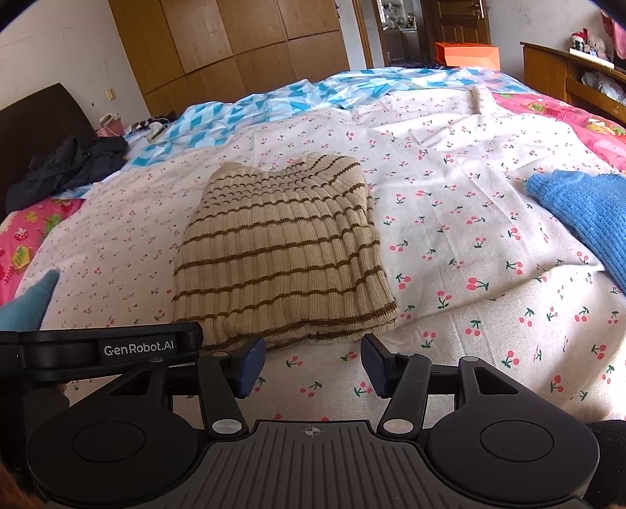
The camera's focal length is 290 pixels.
- Do you see an orange box anywhere? Write 1 for yes and 0 for no.
- 1
- How much further from the camera does the point at [401, 152] appear to be than the point at [323, 337]? Tell me briefly.
- I'd say 164 millimetres.
- Find the real distance, not the image one, between the point at [168, 80] and the wide bed near [469, 219]. Tell me briefly. Not visible? Then just say 'none'.
- It comes to 2495 millimetres.
